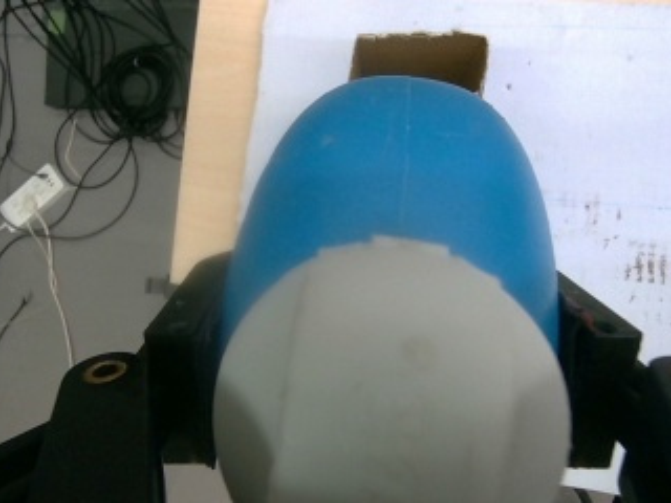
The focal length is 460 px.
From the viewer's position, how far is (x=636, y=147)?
0.474 meters

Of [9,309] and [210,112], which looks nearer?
[210,112]

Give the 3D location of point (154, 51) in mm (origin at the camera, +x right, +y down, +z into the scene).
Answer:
(-484, -534, 1194)

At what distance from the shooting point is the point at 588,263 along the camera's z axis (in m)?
0.480

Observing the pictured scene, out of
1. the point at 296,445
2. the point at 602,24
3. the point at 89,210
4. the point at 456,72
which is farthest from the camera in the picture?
the point at 89,210

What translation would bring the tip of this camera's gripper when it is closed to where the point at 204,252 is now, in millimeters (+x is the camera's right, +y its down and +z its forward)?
(-165, -6, 435)

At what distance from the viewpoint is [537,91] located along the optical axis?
484mm

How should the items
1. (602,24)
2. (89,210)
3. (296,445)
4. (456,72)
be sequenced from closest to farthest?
(296,445)
(456,72)
(602,24)
(89,210)

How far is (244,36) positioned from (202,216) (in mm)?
220

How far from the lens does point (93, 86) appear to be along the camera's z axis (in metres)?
1.216

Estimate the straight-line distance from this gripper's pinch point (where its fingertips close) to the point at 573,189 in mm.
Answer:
446

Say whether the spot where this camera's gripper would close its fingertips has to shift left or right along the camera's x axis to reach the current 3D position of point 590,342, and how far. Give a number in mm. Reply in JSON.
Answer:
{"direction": "right", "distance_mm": 35}

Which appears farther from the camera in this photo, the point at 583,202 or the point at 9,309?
the point at 9,309

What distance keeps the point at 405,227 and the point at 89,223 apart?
1.389 m

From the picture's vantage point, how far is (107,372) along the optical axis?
70 millimetres

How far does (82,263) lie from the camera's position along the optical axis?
126.7cm

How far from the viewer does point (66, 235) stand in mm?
1272

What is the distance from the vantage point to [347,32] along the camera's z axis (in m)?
0.510

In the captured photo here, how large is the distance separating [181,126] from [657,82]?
1.068 metres

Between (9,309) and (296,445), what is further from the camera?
(9,309)

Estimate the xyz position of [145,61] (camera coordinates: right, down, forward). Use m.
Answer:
(-0.508, -0.508, 1.198)

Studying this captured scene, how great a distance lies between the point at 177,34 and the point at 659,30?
1098 millimetres

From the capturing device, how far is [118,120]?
1217 mm

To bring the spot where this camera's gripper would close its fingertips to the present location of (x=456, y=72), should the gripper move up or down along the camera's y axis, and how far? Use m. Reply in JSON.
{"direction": "up", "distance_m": 0.157}

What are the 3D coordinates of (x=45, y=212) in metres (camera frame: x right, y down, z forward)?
(-0.837, -0.112, 1.278)

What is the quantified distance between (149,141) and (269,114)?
0.846m

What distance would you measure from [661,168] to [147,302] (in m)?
1.178
